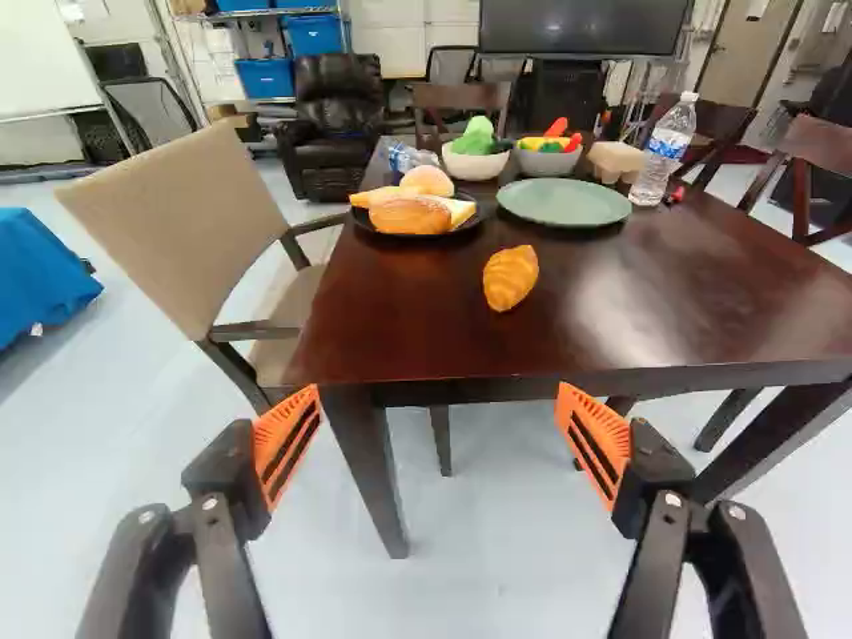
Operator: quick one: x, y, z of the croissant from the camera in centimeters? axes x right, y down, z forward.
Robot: (8.7, -6.8, 38.1)
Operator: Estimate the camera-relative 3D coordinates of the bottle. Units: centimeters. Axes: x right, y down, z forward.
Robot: (42.3, -35.4, 56.5)
